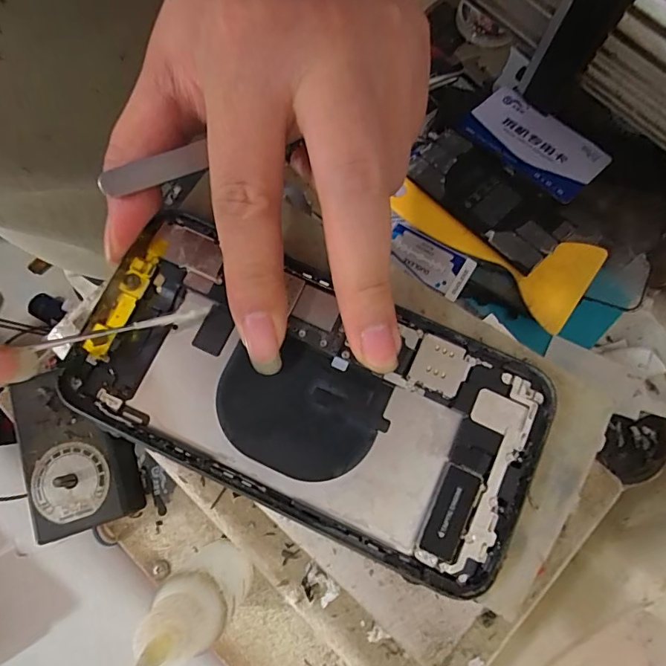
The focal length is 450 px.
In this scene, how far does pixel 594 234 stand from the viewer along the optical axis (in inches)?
10.40

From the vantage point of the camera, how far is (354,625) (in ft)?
0.603

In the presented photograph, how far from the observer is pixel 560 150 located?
0.276 metres

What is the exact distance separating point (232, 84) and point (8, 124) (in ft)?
0.617

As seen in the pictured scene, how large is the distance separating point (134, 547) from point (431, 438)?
0.687 feet

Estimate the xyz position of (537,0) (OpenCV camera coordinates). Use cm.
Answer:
(11.0, -17.9, 24.2)

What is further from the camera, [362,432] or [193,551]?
[193,551]

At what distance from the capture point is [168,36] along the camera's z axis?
0.464ft

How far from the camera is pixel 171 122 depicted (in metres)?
0.152

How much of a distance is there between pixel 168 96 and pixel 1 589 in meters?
0.799

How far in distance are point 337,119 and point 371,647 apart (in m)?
0.195

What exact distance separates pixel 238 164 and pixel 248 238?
2.1 centimetres

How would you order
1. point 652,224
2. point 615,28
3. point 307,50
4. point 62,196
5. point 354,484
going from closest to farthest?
point 307,50
point 354,484
point 615,28
point 652,224
point 62,196

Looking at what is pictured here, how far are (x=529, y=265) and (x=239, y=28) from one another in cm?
19.8

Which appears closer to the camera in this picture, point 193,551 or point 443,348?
point 443,348

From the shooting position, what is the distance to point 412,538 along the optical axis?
5.47 inches

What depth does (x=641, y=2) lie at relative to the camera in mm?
212

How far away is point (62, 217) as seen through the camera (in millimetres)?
297

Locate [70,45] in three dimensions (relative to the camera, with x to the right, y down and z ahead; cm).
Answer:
(-13.9, -15.3, 23.9)

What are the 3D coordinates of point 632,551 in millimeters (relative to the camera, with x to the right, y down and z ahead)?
(196, 143, 294)

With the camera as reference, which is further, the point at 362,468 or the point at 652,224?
the point at 652,224

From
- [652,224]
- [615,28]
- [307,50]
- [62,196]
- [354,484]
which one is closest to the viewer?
[307,50]

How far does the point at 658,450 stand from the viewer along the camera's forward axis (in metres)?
0.266
